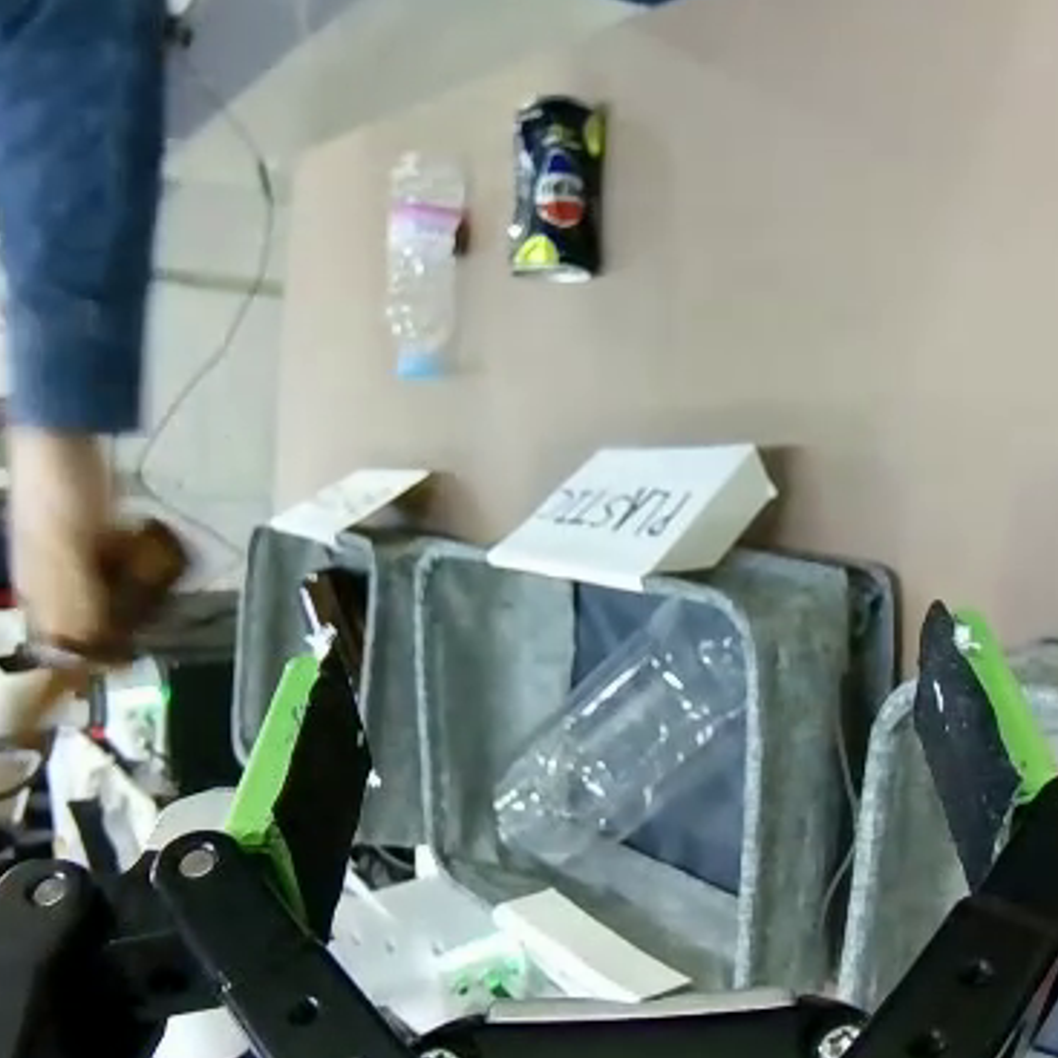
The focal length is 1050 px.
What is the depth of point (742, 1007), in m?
0.077
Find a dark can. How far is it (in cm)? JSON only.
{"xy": [557, 131], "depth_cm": 63.7}
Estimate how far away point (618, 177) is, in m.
0.653
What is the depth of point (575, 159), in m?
0.637
